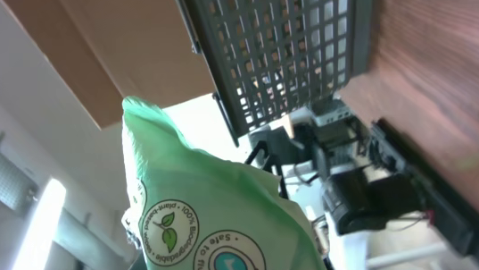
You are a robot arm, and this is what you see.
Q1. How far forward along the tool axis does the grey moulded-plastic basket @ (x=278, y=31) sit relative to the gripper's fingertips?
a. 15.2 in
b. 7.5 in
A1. a. 15.2 in

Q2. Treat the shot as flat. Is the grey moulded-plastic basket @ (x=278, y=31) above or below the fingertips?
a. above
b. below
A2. a. above

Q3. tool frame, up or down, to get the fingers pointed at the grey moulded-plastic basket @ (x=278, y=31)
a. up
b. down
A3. a. up

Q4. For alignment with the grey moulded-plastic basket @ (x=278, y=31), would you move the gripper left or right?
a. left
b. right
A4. b. right

